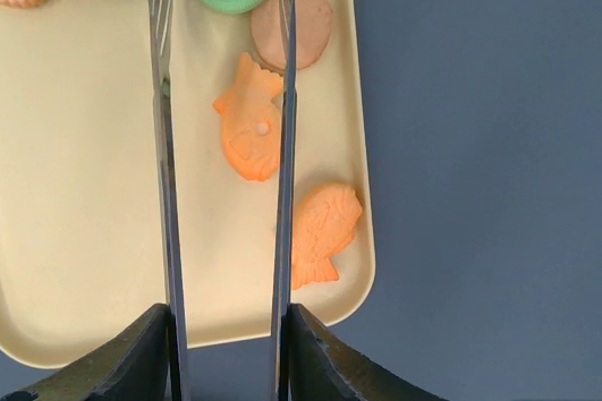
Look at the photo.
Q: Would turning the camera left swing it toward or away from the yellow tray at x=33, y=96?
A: toward
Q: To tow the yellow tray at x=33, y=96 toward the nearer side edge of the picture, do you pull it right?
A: no
